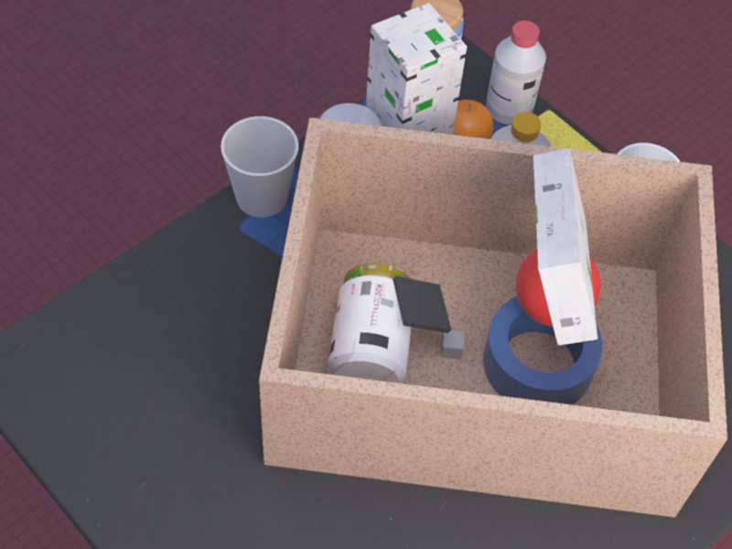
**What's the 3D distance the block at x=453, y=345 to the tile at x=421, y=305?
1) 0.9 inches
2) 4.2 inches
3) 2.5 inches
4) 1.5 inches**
3

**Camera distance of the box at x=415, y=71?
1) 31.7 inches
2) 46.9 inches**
2

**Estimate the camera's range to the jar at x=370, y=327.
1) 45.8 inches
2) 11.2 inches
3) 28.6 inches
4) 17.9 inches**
1

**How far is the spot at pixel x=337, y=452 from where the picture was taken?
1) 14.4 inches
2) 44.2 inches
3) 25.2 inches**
2

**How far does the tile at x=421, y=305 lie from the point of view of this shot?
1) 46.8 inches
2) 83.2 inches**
1

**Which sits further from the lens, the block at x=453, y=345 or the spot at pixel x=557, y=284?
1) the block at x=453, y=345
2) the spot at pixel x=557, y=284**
1

